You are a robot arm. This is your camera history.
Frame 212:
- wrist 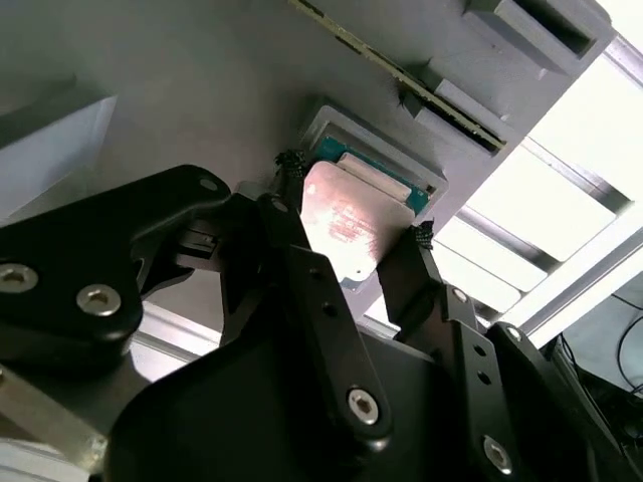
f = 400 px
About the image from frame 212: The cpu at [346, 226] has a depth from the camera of 14 cm.
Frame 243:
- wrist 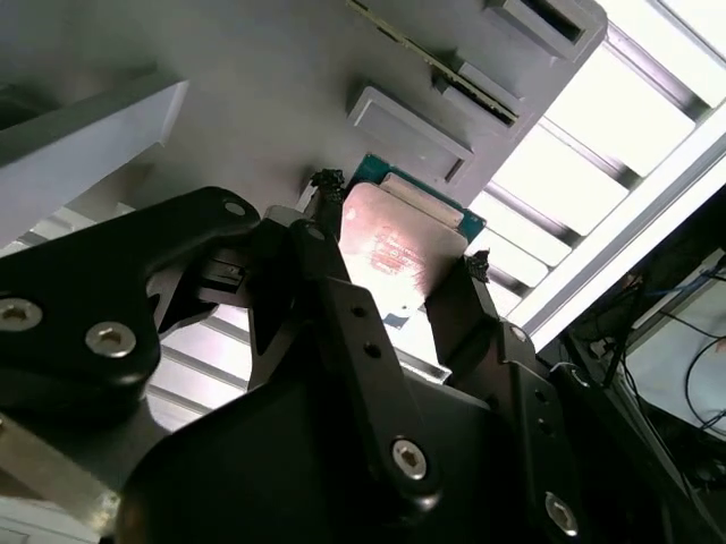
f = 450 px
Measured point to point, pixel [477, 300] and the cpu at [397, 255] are 3 cm apart.
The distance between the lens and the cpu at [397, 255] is 14 cm.
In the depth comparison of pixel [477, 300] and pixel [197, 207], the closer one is pixel [197, 207].
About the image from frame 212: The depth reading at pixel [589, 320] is 114 cm.
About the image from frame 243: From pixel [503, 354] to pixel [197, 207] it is 8 cm.
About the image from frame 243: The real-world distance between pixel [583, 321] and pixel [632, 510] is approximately 129 cm.
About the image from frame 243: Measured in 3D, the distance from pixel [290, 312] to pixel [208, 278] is 2 cm.
